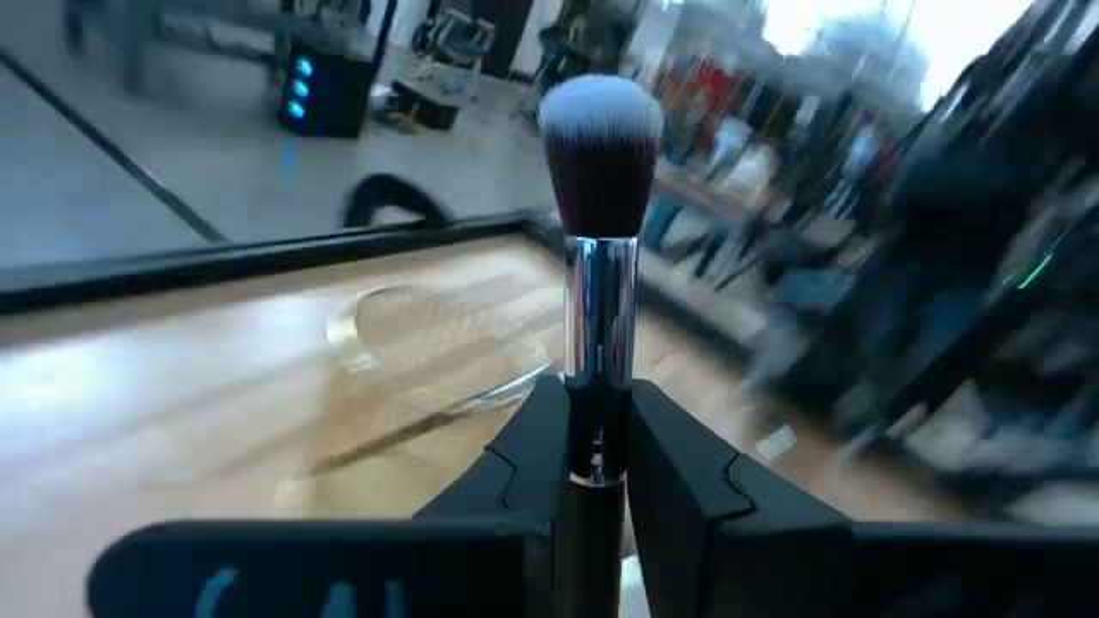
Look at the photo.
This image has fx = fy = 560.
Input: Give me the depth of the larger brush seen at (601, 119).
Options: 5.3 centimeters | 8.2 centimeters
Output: 8.2 centimeters
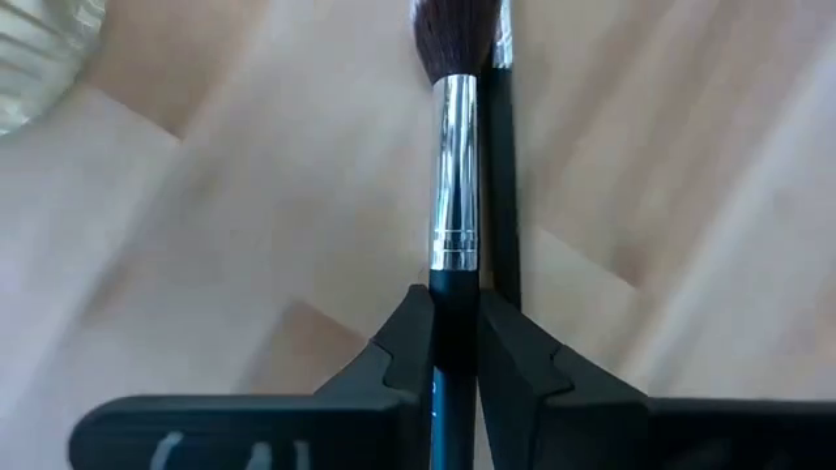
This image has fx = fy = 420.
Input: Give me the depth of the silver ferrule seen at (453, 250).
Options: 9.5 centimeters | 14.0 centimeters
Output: 9.5 centimeters
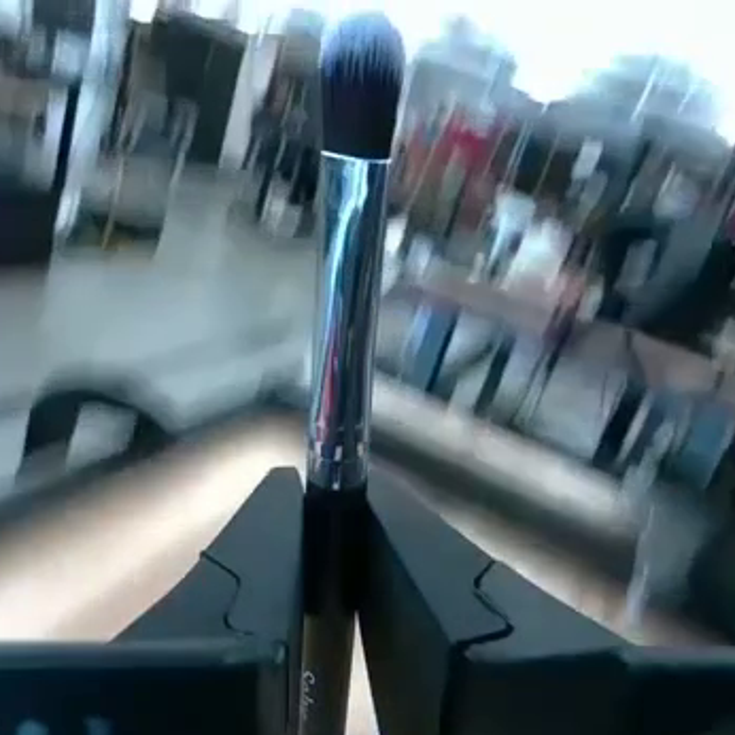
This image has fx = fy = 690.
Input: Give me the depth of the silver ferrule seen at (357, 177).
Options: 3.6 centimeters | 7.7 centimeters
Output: 7.7 centimeters
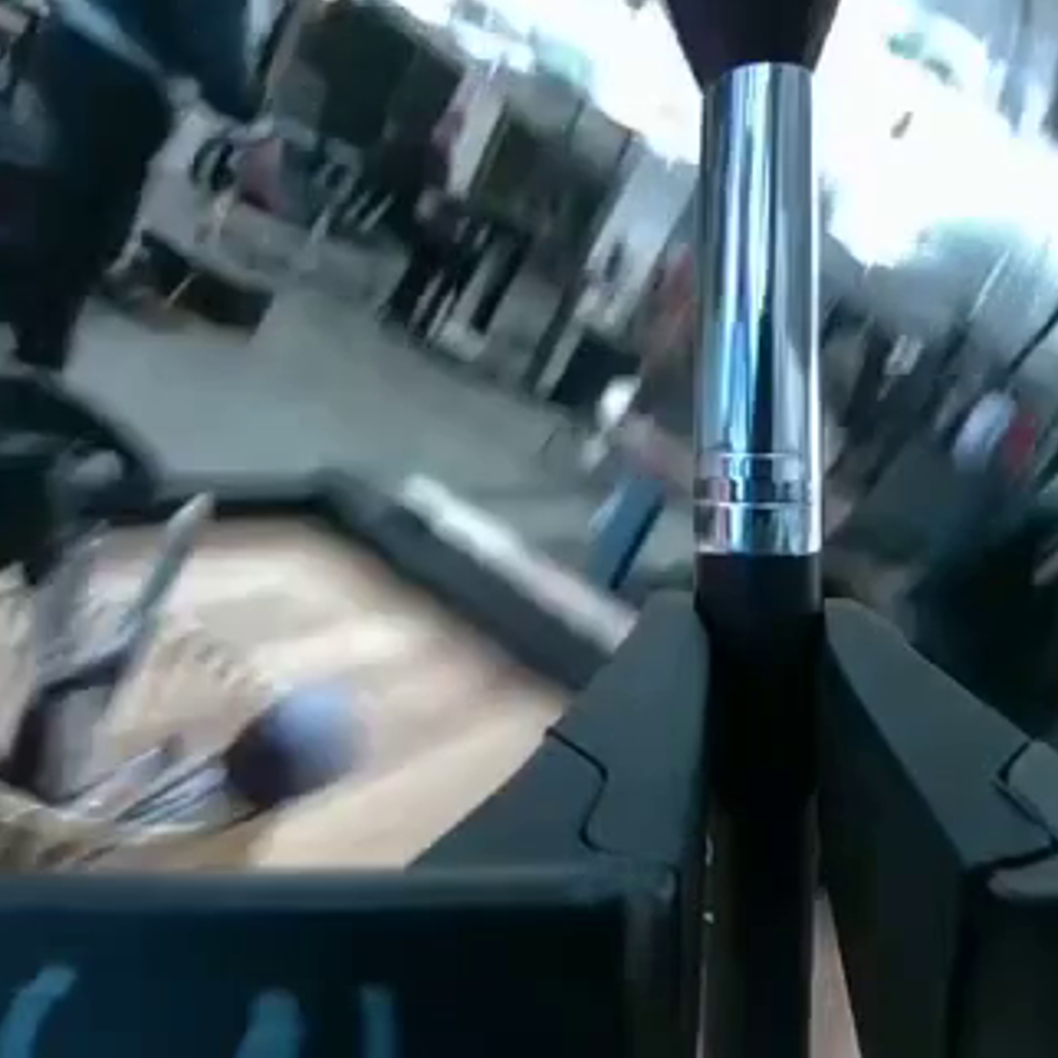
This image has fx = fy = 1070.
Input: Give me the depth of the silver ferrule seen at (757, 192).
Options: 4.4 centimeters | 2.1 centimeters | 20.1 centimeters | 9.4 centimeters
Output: 9.4 centimeters
